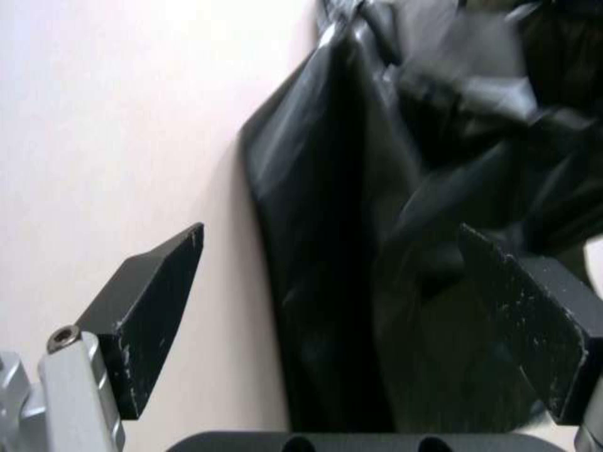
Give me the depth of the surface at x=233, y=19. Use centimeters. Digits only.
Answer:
28.2
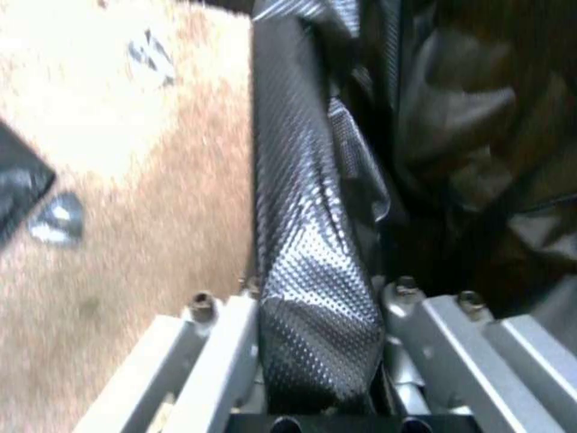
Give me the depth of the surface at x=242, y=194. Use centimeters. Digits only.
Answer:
33.9
